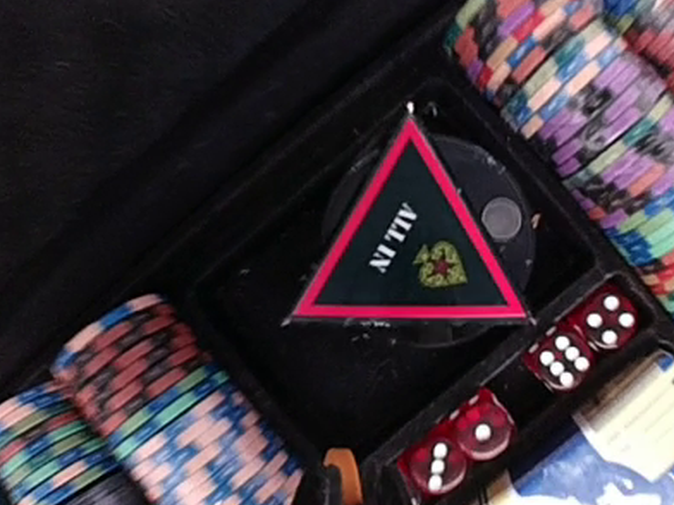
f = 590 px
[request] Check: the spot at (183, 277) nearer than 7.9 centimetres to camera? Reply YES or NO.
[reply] NO
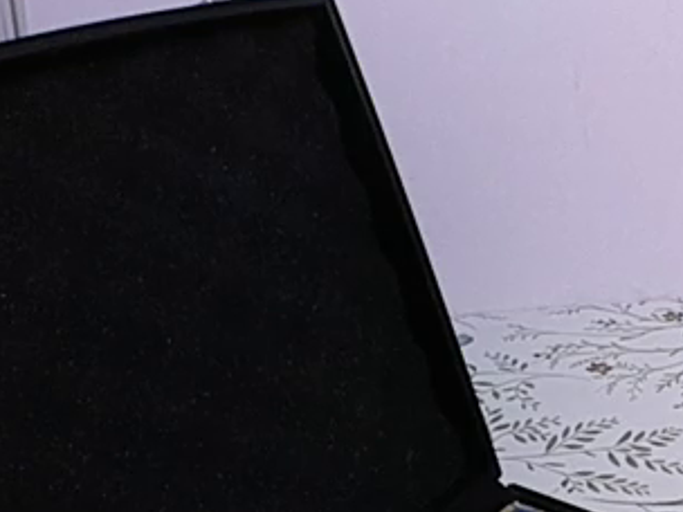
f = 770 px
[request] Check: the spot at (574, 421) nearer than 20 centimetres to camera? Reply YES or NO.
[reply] NO
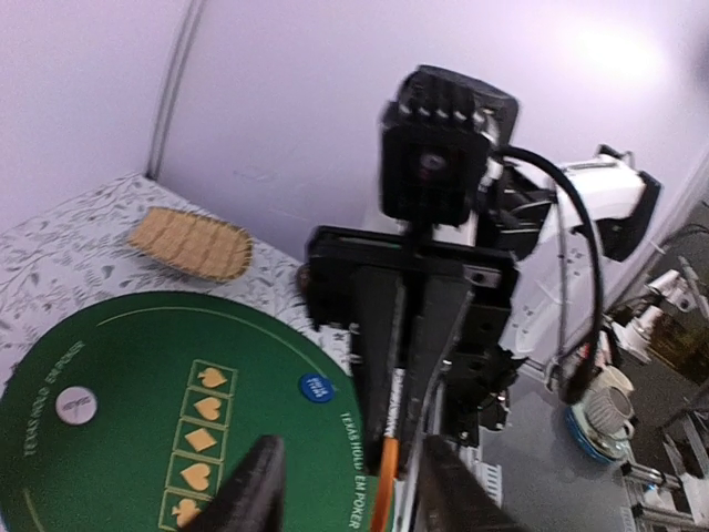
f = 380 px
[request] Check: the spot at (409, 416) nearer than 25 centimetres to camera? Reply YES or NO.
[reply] YES
